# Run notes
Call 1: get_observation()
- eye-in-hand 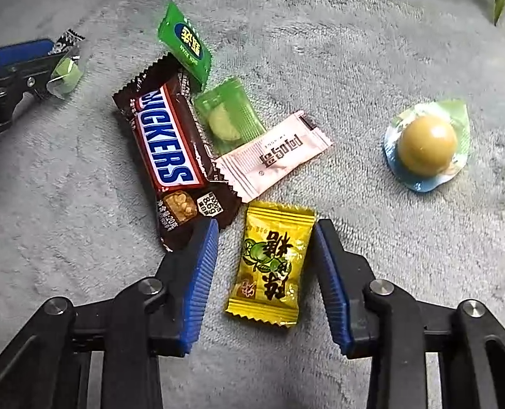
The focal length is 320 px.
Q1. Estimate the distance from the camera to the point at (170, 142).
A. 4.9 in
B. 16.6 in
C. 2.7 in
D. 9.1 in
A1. A.

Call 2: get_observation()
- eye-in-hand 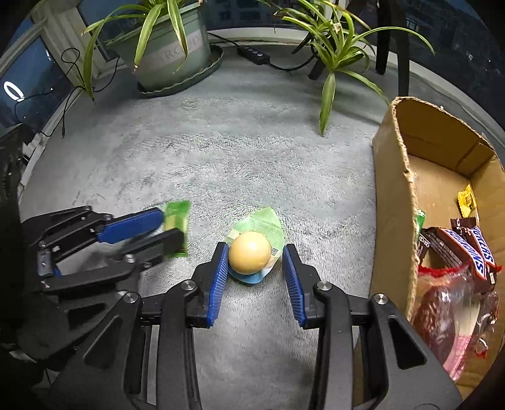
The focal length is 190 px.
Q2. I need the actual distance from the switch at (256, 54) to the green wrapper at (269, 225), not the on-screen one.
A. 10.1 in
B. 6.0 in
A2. A.

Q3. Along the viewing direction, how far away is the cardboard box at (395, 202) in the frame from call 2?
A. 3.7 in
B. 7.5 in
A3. A.

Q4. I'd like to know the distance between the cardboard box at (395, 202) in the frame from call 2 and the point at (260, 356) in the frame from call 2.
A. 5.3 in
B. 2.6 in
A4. A.

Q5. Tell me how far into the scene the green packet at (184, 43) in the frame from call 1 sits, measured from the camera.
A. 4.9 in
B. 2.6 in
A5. A.

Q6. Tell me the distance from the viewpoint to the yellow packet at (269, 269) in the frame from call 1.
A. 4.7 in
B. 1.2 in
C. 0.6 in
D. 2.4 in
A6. A.

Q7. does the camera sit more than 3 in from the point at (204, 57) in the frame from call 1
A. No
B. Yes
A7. B.

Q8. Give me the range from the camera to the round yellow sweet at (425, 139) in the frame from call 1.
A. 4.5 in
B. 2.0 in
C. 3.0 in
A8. A.

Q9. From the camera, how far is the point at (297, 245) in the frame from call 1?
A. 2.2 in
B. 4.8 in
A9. B.

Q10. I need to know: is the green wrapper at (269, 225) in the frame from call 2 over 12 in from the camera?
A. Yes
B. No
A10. B.

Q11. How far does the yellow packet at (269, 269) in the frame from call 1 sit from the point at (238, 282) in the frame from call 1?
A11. 0.5 in

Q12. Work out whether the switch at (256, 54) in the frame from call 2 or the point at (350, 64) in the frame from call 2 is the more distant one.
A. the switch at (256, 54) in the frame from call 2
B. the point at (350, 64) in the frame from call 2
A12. A.

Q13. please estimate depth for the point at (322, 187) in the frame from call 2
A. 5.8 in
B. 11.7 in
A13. A.

